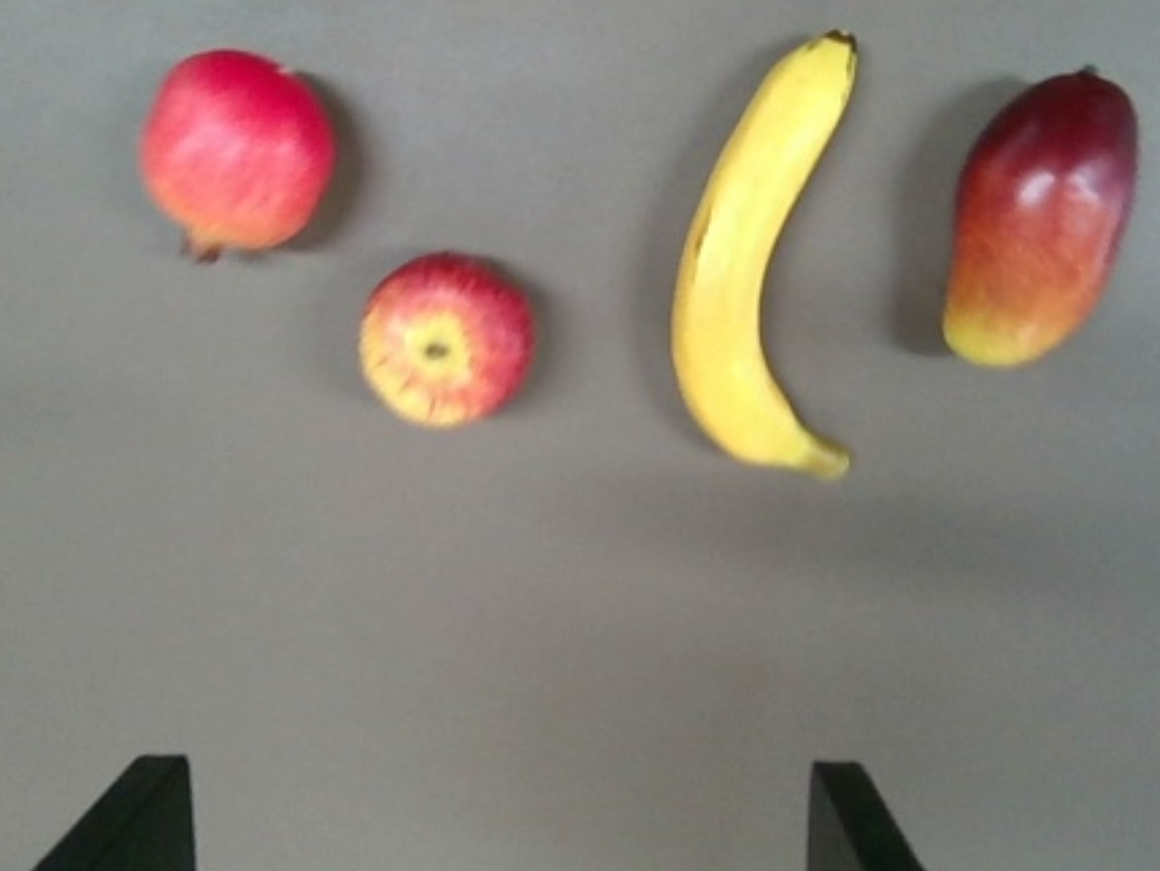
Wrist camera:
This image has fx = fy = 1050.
1. Edge to edge, how wide is the apple @ (444, 334) (mm)? Answer in a sentence.
The apple @ (444, 334) is roughly 71 mm across.
2. Please report the distance between the lens and the apple @ (444, 334). [mm] Answer in a sentence.
Looking through the camera, the apple @ (444, 334) is about 424 mm away.
